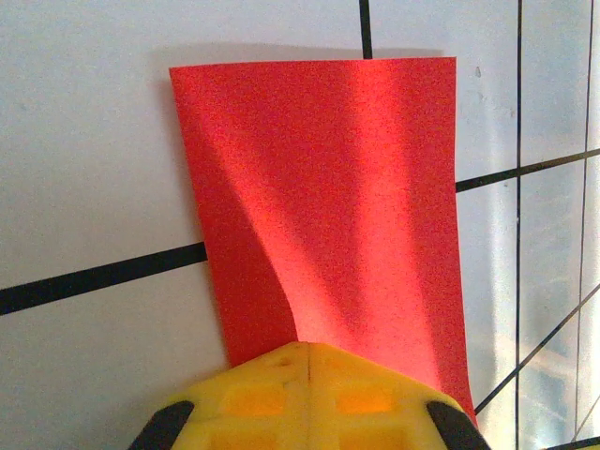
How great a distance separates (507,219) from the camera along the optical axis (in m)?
0.165

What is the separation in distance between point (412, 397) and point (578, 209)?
22.8 centimetres

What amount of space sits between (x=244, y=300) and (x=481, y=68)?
0.126 m

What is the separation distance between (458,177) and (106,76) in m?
0.118

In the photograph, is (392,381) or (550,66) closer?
(392,381)

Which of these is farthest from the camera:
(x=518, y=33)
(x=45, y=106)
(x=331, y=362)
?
(x=518, y=33)

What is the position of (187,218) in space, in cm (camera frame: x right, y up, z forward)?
(-2.2, 0.2, 7.4)

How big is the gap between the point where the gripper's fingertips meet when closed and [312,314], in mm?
12

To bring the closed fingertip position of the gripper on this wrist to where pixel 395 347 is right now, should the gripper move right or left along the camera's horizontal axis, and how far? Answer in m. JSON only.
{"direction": "right", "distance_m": 0.030}

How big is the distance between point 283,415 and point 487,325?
0.438 feet

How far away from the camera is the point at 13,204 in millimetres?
56

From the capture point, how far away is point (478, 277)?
0.501ft

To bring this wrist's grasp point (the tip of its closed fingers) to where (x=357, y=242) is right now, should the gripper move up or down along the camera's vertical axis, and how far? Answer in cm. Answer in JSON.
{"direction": "up", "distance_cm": 3.0}

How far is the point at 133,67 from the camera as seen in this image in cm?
6.5

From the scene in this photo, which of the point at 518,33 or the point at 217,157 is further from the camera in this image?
the point at 518,33

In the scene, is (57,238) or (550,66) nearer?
(57,238)

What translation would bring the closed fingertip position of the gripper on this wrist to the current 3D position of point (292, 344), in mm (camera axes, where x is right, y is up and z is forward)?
(-3, 6, -5)

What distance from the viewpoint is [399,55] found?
0.360ft

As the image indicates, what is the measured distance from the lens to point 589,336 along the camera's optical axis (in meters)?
0.268

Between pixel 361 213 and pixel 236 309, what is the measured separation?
0.143ft

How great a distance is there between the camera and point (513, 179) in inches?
6.54

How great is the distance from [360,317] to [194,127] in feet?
0.227

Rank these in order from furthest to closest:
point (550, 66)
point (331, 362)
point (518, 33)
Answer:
point (550, 66), point (518, 33), point (331, 362)

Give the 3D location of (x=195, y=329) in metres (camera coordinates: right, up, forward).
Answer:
(-0.021, -0.021, 0.077)

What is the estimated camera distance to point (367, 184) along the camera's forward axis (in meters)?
0.103

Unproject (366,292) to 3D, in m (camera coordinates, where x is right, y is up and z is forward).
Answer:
(0.020, -0.019, 0.108)

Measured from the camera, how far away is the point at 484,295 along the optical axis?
0.158 metres
